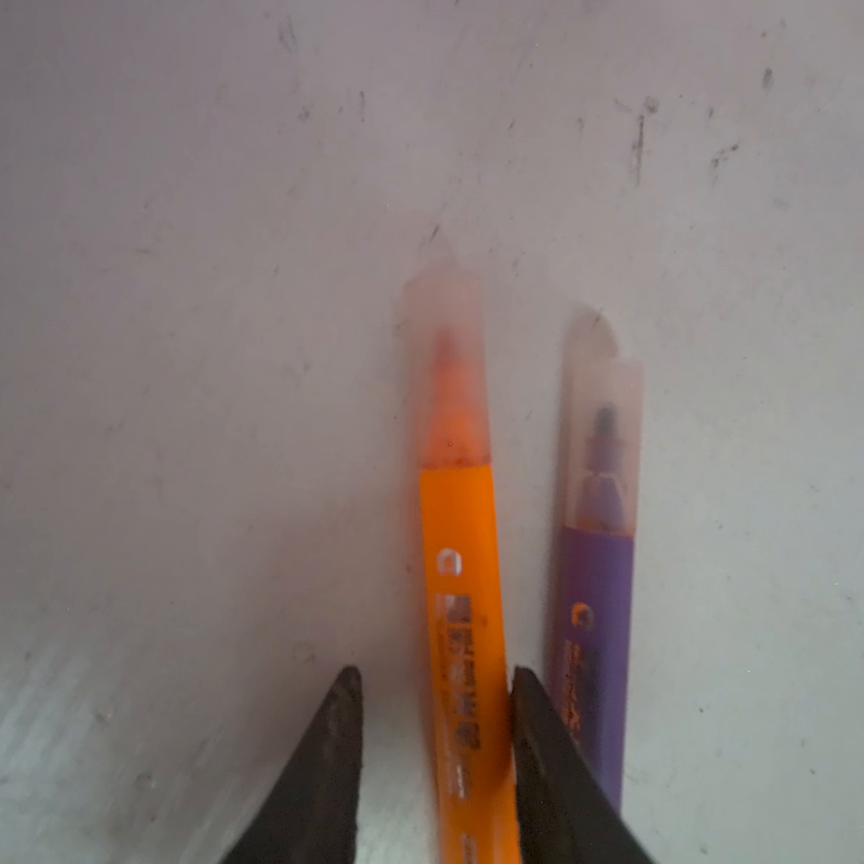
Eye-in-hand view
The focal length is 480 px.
### Ranking the objects by how close they appear to the image's bottom edge, closest first, does the orange pen at (479, 835) rank above the purple pen at (590, 628)?
Yes.

### If the gripper pushed the pen cap at (609, 382) sideways away from itself, which way would the pen cap at (609, 382) slide, right or left, from the camera's view?
Right.

### Taking horizontal pixel position as a number rising toward the right, does the pen cap at (609, 382) score higher than the orange pen at (479, 835)?
Yes.

